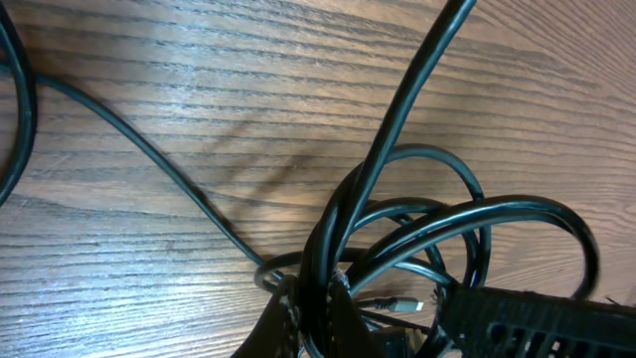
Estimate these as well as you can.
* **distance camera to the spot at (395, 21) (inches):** 7
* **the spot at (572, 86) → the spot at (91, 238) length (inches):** 14
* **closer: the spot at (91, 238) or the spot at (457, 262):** spot at (91, 238)
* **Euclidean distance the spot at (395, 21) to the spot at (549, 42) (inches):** 6
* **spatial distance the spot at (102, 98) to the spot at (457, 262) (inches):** 11
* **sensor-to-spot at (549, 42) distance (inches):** 10
